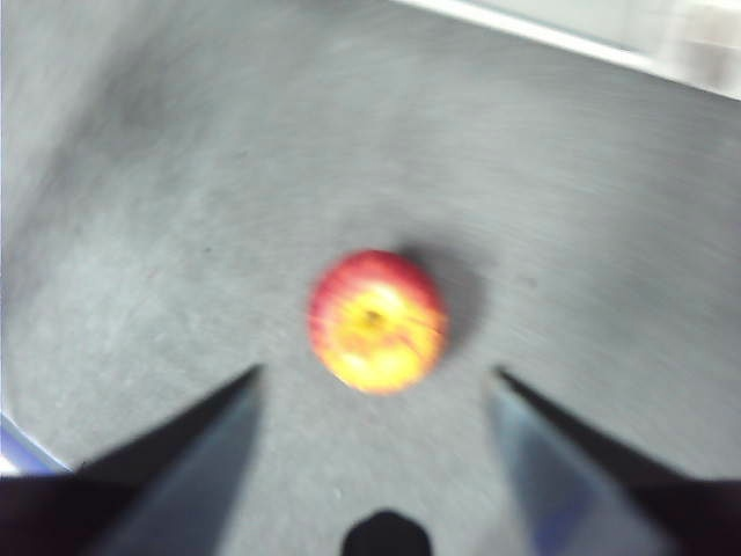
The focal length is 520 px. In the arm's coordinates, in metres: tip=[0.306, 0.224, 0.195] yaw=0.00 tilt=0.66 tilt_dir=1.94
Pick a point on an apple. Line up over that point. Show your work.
Apple: at (378, 321)
Spot straight below the gripper: (462, 394)
Offset right in the image ≈ -0.037 m
Offset up in the image ≈ 0.036 m
Image right, in the arm's axes = (cos(yaw), sin(yaw)) = (cos(0.00), sin(0.00)) = (1.000, 0.000)
Image up, in the arm's axes = (-sin(yaw), cos(yaw)) = (0.000, 1.000)
Move = offset right × image right + offset up × image up = -0.037 × (1.000, 0.000) + 0.036 × (0.000, 1.000) = (-0.037, 0.036) m
Target = tip + move = (0.306, 0.224) + (-0.037, 0.036) = (0.269, 0.260) m
Length of the move = √((-0.037)² + 0.036²) = 0.052 m
Lined up before moving (within 0.02 m)? 0.052 ≥ 0.02, so no
